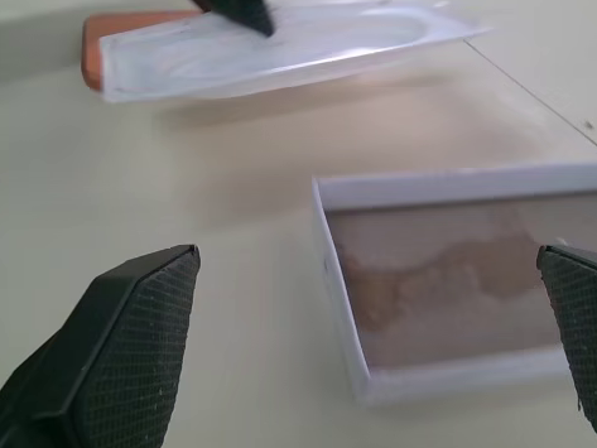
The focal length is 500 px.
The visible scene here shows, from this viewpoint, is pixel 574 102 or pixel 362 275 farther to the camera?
pixel 574 102

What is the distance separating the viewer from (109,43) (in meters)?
0.251

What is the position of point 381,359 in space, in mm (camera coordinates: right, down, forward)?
(30, 48, 175)

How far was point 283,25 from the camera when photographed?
260mm

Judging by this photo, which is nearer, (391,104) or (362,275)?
(362,275)

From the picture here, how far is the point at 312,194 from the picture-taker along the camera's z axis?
0.217 m

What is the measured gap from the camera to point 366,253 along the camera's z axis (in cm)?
21.0

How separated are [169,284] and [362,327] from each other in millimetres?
113

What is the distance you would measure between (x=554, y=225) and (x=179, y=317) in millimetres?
199

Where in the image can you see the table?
(231, 191)

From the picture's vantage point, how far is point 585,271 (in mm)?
81

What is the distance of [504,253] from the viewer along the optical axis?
0.705 ft

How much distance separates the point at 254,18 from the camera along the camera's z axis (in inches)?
9.84

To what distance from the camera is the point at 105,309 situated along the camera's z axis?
68 millimetres

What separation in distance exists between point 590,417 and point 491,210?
16.5 centimetres

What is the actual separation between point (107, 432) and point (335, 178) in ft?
0.562

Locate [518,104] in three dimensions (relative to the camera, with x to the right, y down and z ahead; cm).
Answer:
(13.5, -7.4, 29.8)
